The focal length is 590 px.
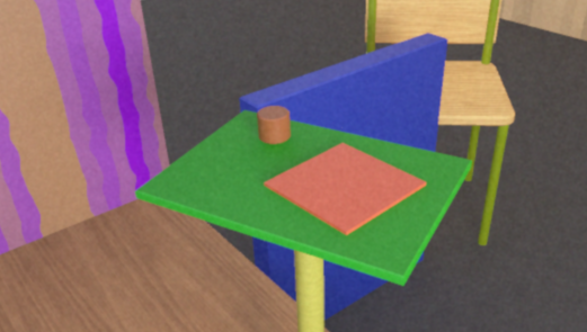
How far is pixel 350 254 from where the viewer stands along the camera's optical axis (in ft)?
1.212

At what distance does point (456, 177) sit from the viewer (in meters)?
0.441

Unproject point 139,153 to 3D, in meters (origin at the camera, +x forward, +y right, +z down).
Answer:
(0.964, -0.252, -0.020)

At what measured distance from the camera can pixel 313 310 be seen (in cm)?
51.0

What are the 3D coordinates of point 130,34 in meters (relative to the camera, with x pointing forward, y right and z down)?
(0.875, -0.240, -0.193)

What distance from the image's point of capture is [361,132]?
1.406 meters

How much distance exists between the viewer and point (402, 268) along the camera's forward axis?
357mm

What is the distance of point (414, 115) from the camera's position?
1.508 meters

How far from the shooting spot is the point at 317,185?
0.434 metres

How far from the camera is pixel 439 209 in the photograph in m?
0.407
